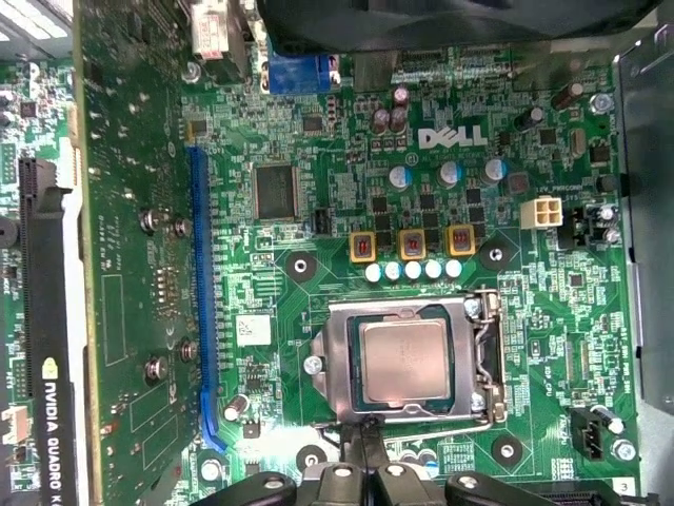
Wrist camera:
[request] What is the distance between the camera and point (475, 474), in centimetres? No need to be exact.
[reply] about 9 centimetres
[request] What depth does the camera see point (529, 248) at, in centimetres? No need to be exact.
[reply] about 16 centimetres
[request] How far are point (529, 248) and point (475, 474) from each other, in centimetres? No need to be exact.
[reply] about 9 centimetres
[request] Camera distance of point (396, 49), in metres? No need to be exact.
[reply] about 0.11 metres
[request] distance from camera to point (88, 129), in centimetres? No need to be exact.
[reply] about 9 centimetres
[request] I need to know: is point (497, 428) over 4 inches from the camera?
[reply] yes
